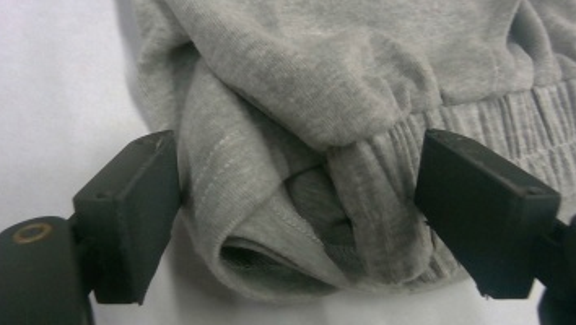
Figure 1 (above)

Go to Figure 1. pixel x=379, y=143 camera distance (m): 0.096
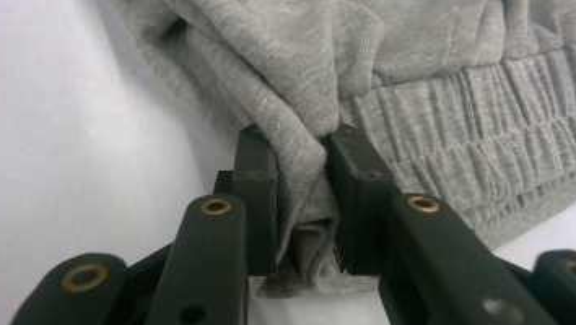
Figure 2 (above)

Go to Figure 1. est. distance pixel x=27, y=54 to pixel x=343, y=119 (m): 0.099
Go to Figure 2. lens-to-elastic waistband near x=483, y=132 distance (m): 0.105
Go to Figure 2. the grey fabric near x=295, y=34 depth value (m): 0.094
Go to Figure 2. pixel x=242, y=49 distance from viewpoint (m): 0.086
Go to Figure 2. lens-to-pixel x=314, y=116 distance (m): 0.088
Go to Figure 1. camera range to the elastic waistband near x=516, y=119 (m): 0.127
